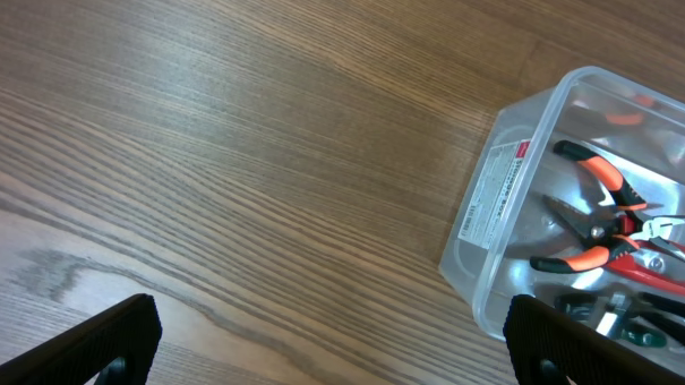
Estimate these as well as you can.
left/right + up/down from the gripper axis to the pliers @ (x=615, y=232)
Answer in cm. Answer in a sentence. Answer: Move 25.1 centimetres to the right and 11.1 centimetres down.
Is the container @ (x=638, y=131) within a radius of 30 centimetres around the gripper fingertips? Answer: no
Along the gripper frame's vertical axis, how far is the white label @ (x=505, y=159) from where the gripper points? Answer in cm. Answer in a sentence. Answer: The gripper should go 2.8 centimetres down.
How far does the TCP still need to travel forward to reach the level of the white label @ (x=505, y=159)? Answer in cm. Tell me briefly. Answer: 17.2 centimetres.
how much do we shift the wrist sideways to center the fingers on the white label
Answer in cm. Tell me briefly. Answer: Just about 12.2 centimetres to the right.
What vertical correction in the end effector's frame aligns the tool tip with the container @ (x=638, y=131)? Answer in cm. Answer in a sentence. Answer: It's 3.4 centimetres down.
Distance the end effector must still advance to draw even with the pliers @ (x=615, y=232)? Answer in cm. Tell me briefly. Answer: 20.3 centimetres.
